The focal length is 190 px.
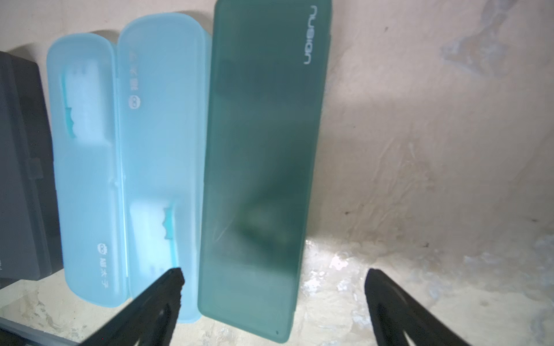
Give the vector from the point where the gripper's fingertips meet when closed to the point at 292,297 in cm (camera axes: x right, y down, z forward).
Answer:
(1.2, 2.6, 3.2)

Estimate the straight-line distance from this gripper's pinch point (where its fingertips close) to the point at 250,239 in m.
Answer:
0.040

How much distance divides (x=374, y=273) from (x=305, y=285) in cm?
7.2

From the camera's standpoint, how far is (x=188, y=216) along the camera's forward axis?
149 millimetres

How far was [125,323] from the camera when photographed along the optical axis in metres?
0.063

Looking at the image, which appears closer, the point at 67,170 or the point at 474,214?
the point at 474,214

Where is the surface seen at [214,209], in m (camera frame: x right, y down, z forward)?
(-0.042, 0.024, 0.136)

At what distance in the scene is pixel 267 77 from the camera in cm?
11.8

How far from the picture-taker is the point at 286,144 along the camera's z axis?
120mm

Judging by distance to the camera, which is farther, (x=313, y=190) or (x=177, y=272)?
(x=313, y=190)

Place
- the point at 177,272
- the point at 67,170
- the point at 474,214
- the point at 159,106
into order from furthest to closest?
1. the point at 67,170
2. the point at 159,106
3. the point at 474,214
4. the point at 177,272

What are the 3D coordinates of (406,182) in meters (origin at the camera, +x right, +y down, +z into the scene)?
(0.084, 0.006, 0.124)

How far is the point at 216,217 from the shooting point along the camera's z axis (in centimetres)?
13.6

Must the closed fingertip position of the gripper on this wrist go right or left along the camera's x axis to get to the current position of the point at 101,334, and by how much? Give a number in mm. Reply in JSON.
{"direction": "left", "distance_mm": 53}

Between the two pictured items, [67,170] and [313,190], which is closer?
[313,190]

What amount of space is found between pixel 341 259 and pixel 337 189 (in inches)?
1.87

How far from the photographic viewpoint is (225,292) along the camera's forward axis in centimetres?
13.8

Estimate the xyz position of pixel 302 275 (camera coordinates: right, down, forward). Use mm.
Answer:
(21, 73, 148)

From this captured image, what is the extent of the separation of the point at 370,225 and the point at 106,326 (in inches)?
5.44

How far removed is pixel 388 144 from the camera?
12.4 centimetres

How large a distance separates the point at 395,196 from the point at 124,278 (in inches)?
9.00

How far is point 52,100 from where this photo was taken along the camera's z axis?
166 millimetres

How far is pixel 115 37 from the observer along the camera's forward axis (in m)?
0.167

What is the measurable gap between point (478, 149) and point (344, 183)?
0.076 metres

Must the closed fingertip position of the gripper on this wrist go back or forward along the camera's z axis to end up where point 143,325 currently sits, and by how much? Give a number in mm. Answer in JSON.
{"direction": "back", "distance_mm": 26}

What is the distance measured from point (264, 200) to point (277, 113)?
0.171 ft

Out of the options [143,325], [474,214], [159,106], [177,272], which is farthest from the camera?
[159,106]
